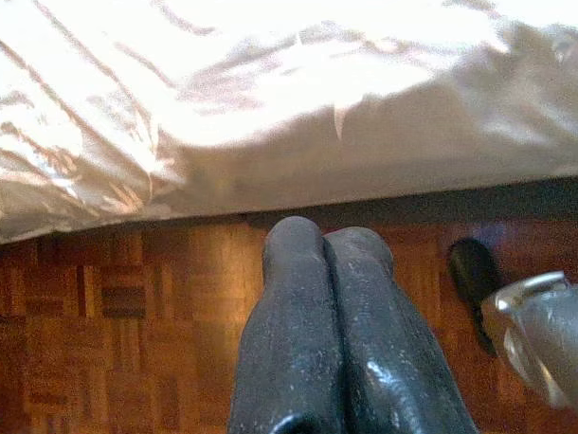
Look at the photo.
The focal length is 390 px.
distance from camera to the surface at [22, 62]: 41 centimeters
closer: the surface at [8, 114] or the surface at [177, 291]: the surface at [8, 114]
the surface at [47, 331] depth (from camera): 100 centimeters
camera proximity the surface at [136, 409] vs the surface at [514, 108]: the surface at [514, 108]
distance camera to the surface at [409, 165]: 33 centimeters
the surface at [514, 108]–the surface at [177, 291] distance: 78 centimeters
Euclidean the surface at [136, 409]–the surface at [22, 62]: 81 centimeters
